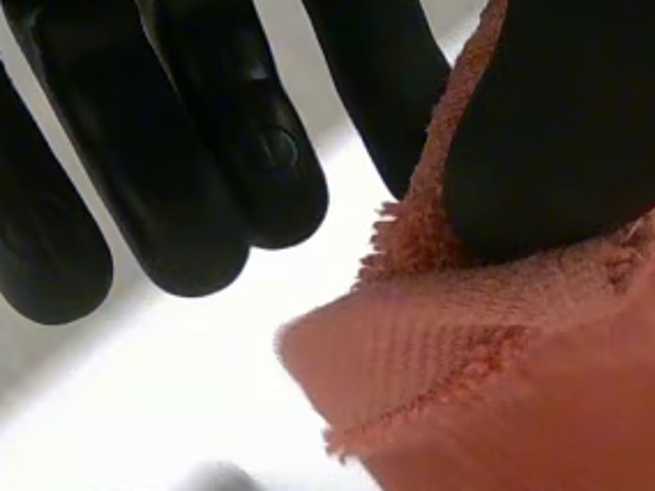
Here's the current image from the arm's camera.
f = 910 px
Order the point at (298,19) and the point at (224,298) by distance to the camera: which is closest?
the point at (224,298)
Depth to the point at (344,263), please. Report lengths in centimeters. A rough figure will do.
about 46 cm
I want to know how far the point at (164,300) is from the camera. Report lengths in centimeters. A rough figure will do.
about 57 cm
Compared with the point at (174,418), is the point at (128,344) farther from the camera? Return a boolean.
true
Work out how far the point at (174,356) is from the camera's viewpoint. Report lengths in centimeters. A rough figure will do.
about 49 cm
